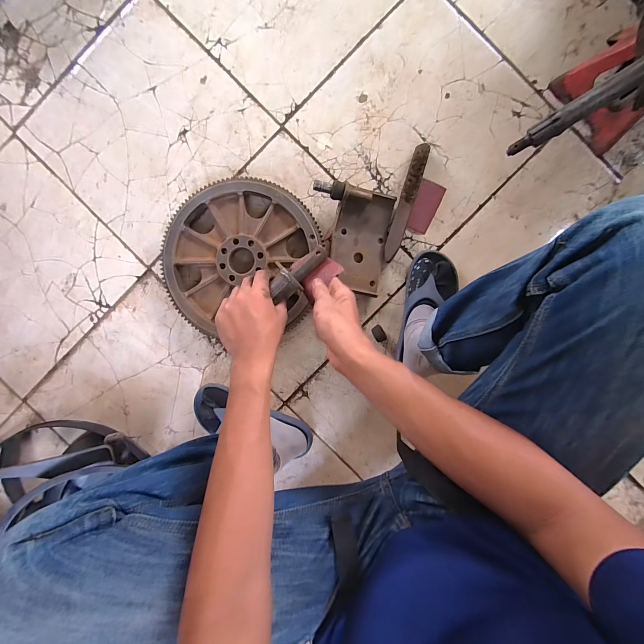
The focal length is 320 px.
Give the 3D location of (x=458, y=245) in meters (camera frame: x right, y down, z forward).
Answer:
(0.281, -0.156, 0.644)

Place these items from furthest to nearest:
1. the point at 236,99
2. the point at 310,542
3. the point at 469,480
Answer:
the point at 236,99 > the point at 310,542 > the point at 469,480

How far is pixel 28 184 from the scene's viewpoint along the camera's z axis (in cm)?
67.3

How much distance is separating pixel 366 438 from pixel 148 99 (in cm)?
83.3

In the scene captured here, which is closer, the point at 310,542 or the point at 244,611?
the point at 244,611

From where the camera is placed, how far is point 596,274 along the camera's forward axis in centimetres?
23.9

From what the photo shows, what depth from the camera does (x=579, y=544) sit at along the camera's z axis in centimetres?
22.7

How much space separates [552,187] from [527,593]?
686mm

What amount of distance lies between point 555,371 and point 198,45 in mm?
830

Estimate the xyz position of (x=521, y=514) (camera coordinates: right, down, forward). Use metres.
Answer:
(0.170, 0.164, 0.267)

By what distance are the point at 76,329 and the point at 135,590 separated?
23.66 inches

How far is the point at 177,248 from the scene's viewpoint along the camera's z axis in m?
0.623

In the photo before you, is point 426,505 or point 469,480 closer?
point 469,480

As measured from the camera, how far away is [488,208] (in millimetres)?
638

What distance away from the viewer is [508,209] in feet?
2.095

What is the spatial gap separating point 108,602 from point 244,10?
0.918m

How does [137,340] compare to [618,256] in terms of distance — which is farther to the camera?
[137,340]

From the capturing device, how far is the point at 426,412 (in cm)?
30.6

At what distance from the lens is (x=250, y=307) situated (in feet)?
1.287

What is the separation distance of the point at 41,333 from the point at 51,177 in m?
0.331

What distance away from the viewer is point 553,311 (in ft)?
0.882

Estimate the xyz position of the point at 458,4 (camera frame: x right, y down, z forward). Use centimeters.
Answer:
(26.6, -61.7, 61.1)

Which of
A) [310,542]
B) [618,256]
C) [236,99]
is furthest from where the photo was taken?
[236,99]
